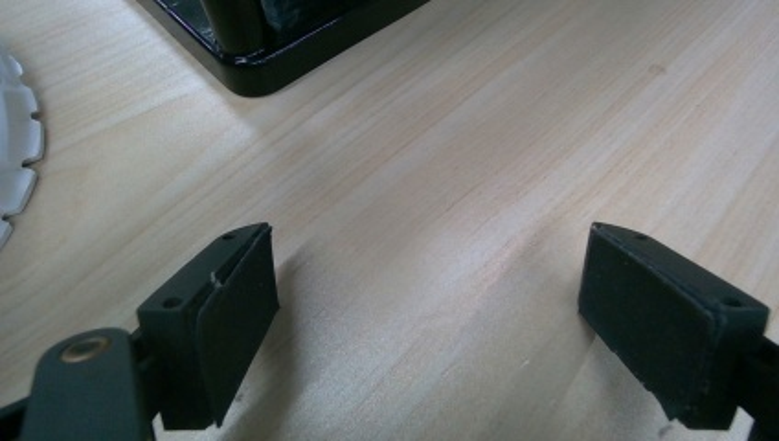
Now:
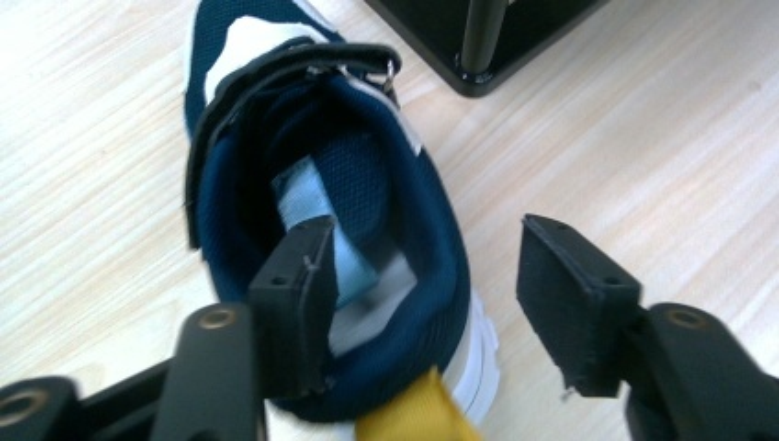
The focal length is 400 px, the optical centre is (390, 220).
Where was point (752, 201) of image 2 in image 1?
[693, 219]
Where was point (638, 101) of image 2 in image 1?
[502, 91]
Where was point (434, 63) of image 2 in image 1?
[195, 49]
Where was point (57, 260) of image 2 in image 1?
out of view
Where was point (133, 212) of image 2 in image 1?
out of view
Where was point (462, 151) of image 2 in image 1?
[223, 170]
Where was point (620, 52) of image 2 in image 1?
[472, 35]
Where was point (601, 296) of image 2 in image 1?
on the gripper
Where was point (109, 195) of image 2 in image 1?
out of view
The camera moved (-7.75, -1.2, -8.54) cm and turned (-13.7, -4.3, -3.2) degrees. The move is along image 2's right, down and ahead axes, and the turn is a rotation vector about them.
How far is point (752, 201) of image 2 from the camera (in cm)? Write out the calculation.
In image 1: (693, 219)
Lens distortion: small
Without the rotation = (693, 219) rotated by (13.7, 4.3, 3.2) degrees = (754, 138)
Shift in y = 138 − 201 = -63 px
Pixels from centre = 138 − 220 = -82 px
Depth = (focal length × move down − pixels from centre × move ahead) / shift = (400 × (-1.2) − (-82) × (-8.54)) / (-63) = (-480 − 700.28) / (-63) = -1180.28 / (-63) = 18.7 cm
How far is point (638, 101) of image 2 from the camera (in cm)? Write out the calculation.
In image 1: (502, 91)
Lens distortion: small
Without the rotation = (502, 91) rotated by (13.7, 4.3, 3.2) degrees = (562, -23)
Shift in y = -23 − 101 = -124 px
Pixels from centre = -23 − 220 = -243 px
Depth = (focal length × move down − pixels from centre × move ahead) / shift = (400 × (-1.2) − (-243) × (-8.54)) / (-124) = (-480 − 2075.22) / (-124) = -2555.22 / (-124) = 20.6 cm
